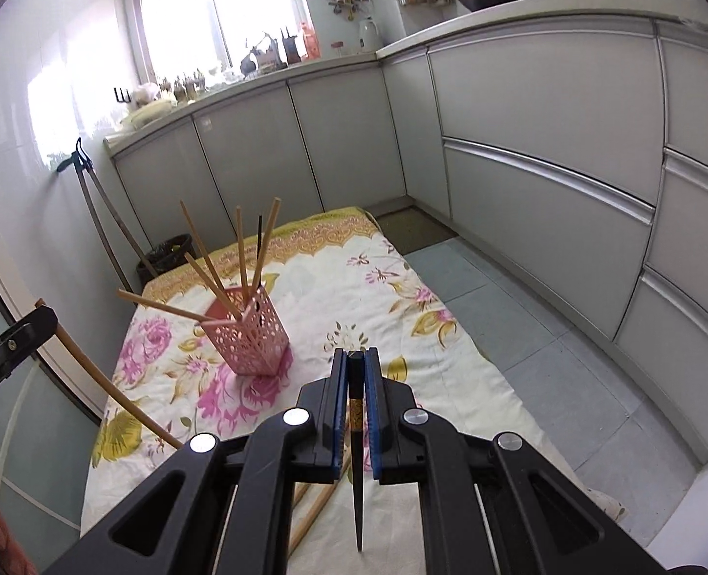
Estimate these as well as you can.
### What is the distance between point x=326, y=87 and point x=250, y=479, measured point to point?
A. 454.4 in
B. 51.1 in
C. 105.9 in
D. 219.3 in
B. 51.1 in

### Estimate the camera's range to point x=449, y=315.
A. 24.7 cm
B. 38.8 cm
B. 38.8 cm

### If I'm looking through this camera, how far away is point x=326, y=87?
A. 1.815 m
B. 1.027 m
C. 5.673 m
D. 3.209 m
B. 1.027 m

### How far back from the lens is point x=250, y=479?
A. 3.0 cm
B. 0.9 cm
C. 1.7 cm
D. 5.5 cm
D. 5.5 cm

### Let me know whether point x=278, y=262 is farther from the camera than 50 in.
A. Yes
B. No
B. No

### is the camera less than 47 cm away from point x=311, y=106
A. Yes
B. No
B. No

